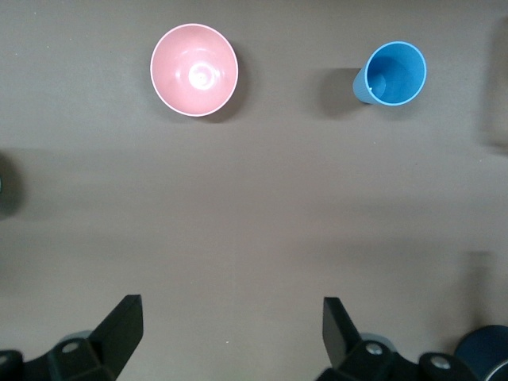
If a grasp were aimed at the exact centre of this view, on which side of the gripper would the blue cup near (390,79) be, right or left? right
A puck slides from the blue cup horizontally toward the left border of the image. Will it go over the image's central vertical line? yes
